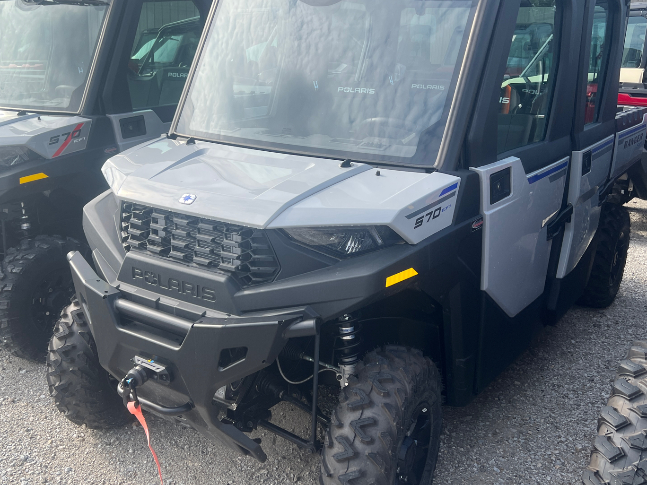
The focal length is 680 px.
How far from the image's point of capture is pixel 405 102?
2.66 meters

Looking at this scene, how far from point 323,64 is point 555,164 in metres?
1.34

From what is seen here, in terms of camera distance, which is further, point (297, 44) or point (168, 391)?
point (297, 44)

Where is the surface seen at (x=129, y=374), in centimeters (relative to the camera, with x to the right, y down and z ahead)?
(-69, 47, 241)

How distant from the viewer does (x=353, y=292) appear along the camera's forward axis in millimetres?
2232

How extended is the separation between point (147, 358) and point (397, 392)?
906 mm

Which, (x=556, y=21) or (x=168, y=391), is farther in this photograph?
(x=556, y=21)

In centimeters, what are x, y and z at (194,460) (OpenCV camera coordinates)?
(-60, 102, 317)

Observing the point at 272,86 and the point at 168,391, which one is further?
the point at 272,86

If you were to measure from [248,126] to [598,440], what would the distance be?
1.86 metres

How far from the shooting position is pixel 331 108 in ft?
9.21

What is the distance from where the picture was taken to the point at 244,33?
3065 millimetres

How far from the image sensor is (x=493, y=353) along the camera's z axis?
10.1ft

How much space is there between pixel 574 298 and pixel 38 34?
3.89m

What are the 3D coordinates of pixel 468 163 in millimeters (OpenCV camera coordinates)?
(560, -307, 2617)

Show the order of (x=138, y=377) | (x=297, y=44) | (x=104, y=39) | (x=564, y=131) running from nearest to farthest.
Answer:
(x=138, y=377)
(x=297, y=44)
(x=564, y=131)
(x=104, y=39)

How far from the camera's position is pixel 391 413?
238 cm

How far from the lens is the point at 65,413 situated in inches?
124

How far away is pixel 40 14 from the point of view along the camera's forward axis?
14.7 feet

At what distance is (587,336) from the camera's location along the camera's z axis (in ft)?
15.0

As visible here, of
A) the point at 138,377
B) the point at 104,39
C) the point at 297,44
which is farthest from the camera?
the point at 104,39

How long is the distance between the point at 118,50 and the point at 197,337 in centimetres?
277

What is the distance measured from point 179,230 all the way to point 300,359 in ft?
2.51
